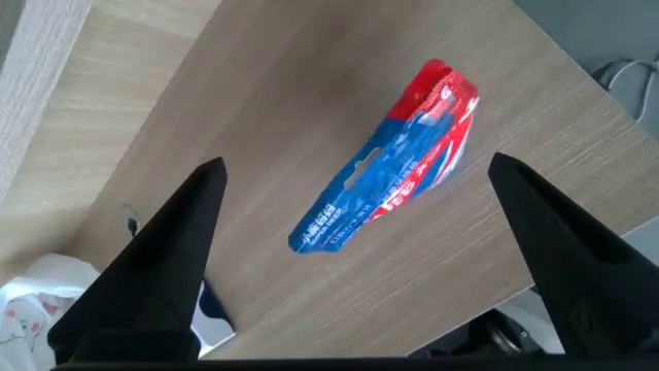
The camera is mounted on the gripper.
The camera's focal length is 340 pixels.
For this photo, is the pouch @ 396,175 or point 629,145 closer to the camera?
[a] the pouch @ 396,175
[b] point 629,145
[a]
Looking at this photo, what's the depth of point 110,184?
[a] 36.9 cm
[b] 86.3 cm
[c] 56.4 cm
[c]
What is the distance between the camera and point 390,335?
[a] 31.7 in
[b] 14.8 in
[b]
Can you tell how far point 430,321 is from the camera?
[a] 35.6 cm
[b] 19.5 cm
[a]
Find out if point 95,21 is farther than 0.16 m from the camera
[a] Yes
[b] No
[a]
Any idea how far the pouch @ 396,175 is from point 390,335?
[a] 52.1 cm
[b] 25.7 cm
[b]
